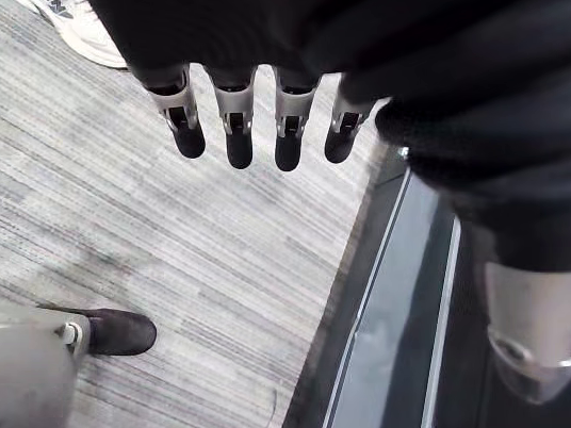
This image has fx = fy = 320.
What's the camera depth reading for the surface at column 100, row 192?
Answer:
Approximately 55.2 centimetres.
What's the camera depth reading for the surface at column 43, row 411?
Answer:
Approximately 19.8 centimetres.
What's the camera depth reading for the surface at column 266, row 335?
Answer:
Approximately 60.7 centimetres.
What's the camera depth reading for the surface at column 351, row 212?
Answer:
Approximately 79.1 centimetres.
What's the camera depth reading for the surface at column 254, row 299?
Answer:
Approximately 61.7 centimetres.
